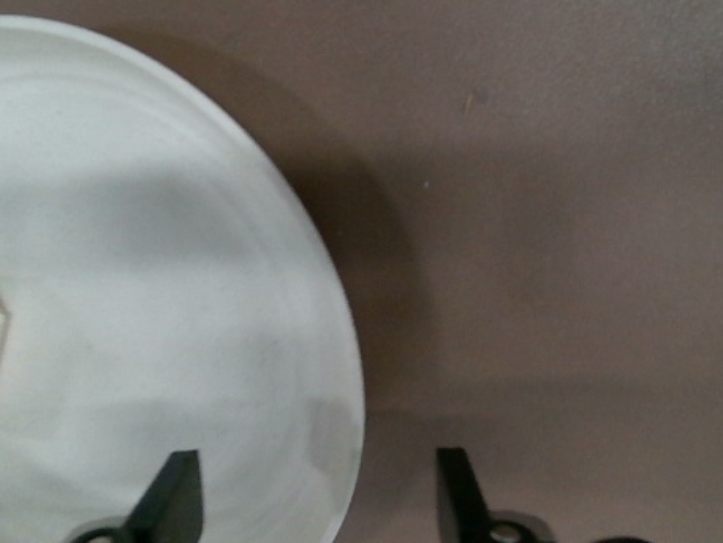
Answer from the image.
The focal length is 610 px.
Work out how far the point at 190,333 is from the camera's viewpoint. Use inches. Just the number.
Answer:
7.6
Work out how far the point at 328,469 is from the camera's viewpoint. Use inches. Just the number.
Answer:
7.0
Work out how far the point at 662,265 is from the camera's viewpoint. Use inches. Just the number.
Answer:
6.2
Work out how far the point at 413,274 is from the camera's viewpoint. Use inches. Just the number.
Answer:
6.9
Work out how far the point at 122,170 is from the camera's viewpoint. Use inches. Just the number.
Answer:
7.1
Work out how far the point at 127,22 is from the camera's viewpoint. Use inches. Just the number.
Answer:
6.9
